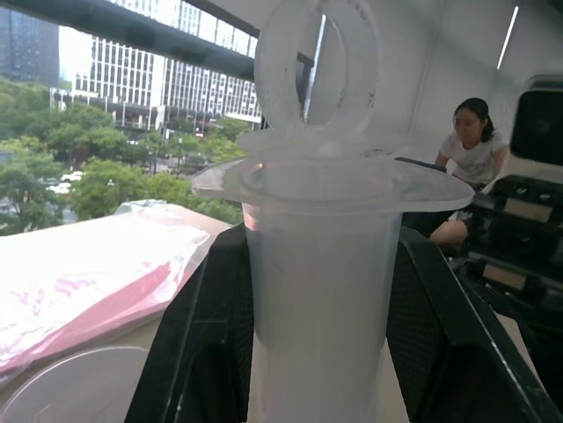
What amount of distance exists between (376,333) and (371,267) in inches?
0.73

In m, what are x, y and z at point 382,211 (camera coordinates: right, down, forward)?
(0.020, 0.000, 0.070)

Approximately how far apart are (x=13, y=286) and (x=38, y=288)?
0.084 ft

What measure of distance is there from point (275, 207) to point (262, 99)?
2.4cm

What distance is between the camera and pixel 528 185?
0.17 meters

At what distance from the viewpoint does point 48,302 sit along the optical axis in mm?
388

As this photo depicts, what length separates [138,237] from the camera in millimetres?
589

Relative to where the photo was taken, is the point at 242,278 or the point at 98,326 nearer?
the point at 242,278

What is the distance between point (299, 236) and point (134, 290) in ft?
1.40

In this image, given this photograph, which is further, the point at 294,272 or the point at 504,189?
the point at 504,189

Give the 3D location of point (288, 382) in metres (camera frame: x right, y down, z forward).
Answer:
(0.002, 0.041, 0.085)

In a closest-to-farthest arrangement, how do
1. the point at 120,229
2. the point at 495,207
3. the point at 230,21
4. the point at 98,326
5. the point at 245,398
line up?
the point at 245,398, the point at 495,207, the point at 98,326, the point at 120,229, the point at 230,21

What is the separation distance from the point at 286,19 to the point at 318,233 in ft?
0.14

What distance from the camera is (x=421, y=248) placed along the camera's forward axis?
0.250 ft

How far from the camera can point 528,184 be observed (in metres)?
0.17

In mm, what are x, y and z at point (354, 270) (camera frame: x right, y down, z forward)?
(15, 12, 73)

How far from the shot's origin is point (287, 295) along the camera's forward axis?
7.7 cm

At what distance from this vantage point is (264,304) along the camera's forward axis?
0.08m

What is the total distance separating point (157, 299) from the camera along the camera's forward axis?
1.408 feet

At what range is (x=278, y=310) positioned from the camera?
79 millimetres

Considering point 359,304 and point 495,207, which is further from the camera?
point 495,207

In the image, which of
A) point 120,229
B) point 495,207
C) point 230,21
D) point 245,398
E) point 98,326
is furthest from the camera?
point 230,21
